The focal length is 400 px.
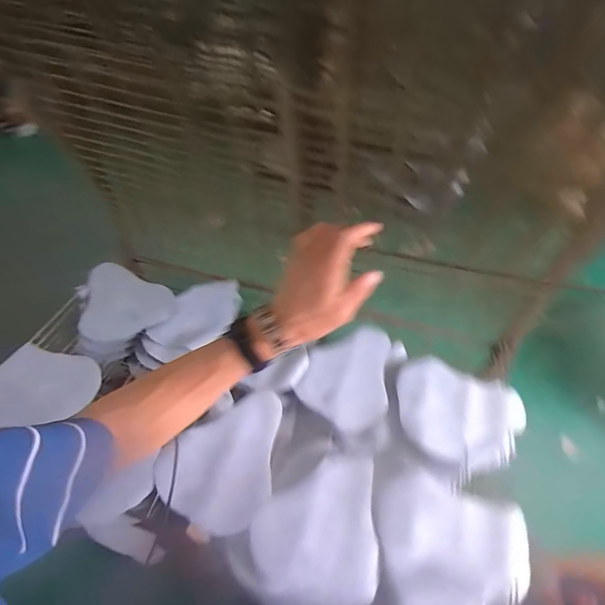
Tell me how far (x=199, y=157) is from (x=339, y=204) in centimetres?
38.0

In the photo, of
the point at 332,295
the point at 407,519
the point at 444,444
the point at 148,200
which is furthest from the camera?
the point at 148,200

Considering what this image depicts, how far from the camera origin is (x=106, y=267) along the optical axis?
122.6 cm

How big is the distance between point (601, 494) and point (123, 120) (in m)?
2.15

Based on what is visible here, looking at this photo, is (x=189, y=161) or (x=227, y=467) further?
(x=189, y=161)

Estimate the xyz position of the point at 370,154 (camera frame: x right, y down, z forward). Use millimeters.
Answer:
(123, -271, 729)

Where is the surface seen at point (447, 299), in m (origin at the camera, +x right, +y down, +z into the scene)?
(0.421, -0.009, 1.161)

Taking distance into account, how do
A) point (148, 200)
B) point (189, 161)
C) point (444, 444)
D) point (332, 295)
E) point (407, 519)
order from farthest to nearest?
point (148, 200), point (189, 161), point (444, 444), point (407, 519), point (332, 295)

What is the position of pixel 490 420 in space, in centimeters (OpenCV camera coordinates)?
(43.6, 27.5, 92.6)

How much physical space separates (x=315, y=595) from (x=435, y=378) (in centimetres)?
52.7

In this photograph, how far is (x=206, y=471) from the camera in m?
0.85

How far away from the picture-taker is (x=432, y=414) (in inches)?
36.85

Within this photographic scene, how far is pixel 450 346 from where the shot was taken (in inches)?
48.32

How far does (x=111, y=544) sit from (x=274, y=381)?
463 mm

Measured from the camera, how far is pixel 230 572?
2.452ft

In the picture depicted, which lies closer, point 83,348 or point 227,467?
point 227,467

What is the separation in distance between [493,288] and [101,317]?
3.553ft

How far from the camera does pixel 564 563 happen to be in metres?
1.08

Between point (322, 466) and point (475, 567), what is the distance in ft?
1.05

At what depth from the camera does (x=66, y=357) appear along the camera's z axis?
1.05 meters

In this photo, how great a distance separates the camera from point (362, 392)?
99.7cm

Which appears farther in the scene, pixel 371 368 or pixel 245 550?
pixel 371 368

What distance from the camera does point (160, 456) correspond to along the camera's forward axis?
2.721 feet
